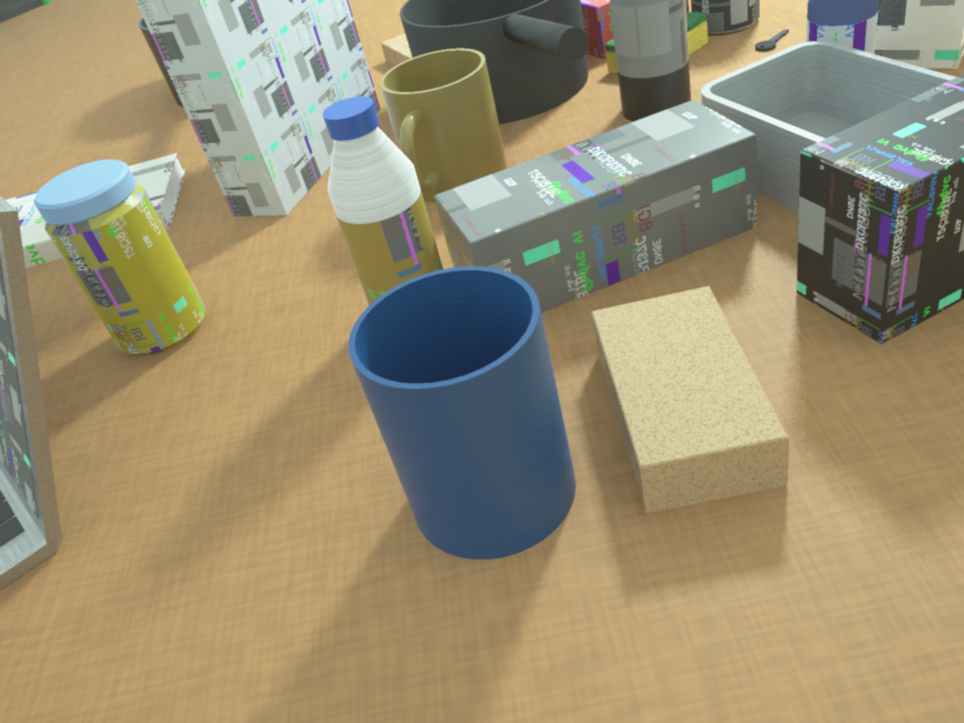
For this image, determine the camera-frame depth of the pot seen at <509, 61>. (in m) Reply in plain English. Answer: About 0.743 m from the camera.
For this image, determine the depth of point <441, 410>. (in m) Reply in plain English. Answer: About 0.339 m from the camera.
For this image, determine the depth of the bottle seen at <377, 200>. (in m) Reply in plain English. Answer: About 0.487 m from the camera.
